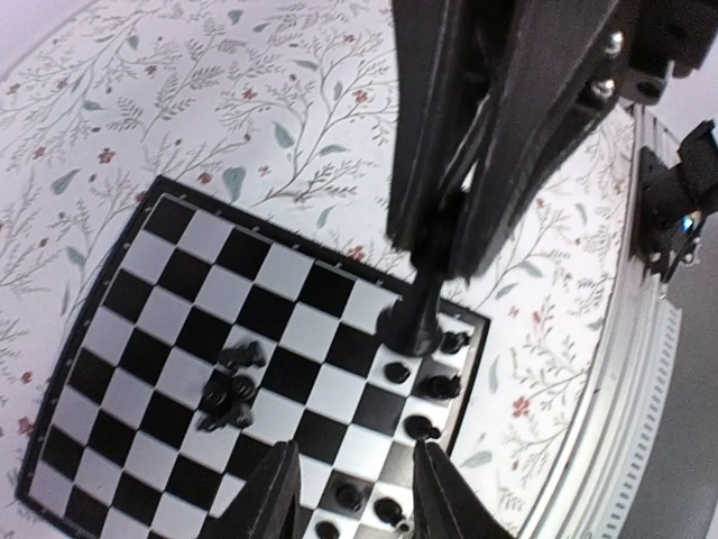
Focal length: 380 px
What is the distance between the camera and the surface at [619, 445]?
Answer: I'd say 11.2 in.
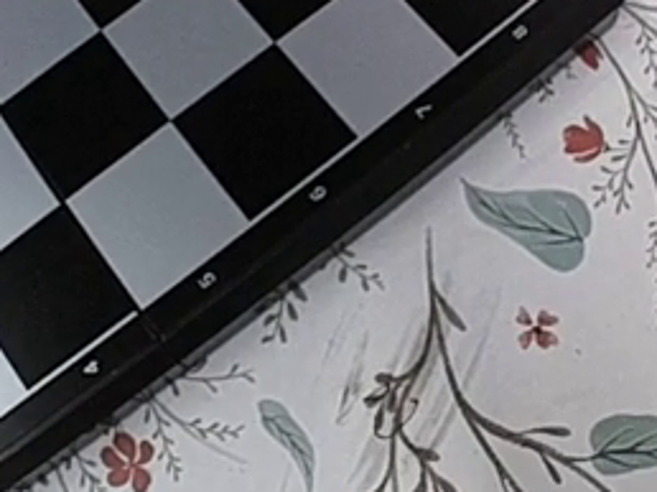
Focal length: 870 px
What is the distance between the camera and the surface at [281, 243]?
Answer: I'd say 7.7 in.
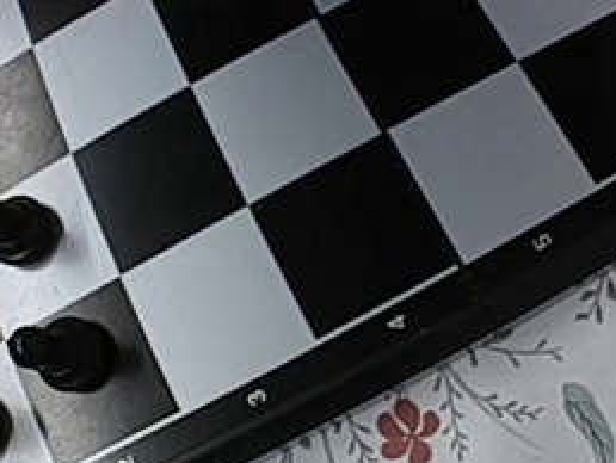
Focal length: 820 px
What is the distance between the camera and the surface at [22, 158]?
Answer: I'd say 7.2 in.
